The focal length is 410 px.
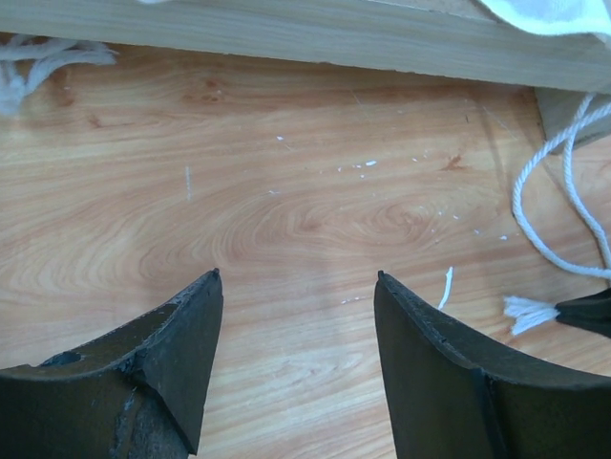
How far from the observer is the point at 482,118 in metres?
0.35

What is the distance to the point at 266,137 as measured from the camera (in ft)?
0.93

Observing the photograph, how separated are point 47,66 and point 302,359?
0.23 m

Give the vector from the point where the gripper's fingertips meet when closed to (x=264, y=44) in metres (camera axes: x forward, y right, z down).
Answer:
(0.052, -0.017, -0.109)

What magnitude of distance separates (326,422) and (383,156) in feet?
0.62

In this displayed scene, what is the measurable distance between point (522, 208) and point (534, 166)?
0.04 m

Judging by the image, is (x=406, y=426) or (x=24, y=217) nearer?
(x=406, y=426)

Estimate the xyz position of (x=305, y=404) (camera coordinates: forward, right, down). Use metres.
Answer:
(0.251, 0.000, 0.107)

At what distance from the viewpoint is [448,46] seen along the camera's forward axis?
21.8cm

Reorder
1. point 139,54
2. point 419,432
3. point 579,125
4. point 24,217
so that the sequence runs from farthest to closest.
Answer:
point 579,125 → point 139,54 → point 24,217 → point 419,432

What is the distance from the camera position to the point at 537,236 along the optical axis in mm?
342

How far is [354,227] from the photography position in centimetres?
29.0

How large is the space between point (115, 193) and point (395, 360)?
19.7 cm

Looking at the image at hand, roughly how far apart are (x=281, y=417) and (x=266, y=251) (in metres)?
0.10

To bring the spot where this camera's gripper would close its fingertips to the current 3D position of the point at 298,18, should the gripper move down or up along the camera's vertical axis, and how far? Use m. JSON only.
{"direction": "up", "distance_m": 0.114}

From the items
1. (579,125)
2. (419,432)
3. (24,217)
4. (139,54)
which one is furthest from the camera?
(579,125)

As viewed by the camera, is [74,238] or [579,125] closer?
[74,238]

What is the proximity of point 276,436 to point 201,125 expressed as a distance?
7.84 inches

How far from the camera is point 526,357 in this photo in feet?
0.26

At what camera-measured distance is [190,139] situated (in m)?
0.27

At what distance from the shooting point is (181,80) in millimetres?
273

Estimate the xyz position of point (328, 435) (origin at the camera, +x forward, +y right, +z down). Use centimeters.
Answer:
(25.1, 1.4, 12.6)

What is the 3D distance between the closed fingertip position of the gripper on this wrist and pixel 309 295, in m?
0.12

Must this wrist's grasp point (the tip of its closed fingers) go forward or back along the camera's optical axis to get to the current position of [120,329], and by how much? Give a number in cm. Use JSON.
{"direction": "back", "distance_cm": 5.9}

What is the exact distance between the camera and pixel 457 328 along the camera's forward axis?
96 millimetres

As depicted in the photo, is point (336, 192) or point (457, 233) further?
point (457, 233)

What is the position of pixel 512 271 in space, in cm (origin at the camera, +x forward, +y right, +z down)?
(32.5, 16.3, 3.3)
